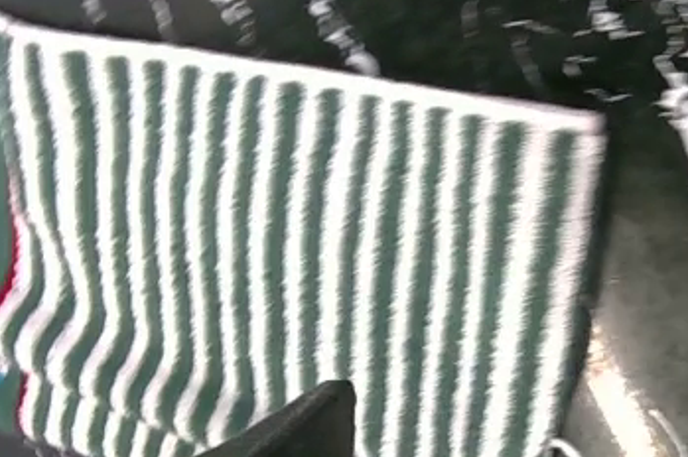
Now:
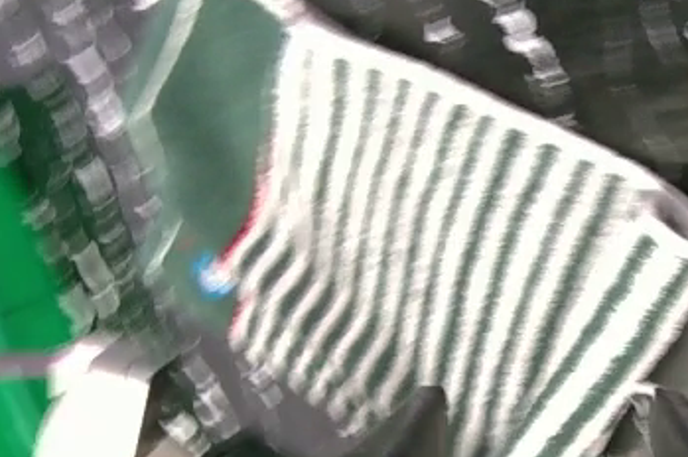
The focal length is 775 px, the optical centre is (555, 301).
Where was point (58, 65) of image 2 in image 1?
out of view
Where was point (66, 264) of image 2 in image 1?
out of view
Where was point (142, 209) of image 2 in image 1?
out of view
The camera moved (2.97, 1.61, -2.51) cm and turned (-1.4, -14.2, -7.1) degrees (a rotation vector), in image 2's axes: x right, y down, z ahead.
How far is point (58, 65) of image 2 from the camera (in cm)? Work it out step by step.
Same point in image 1: out of view, so can't triangulate
Depth by eye ≈ 52.7 cm
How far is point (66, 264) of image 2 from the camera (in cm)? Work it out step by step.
Same point in image 1: out of view, so can't triangulate
Depth by eye ≈ 60.4 cm
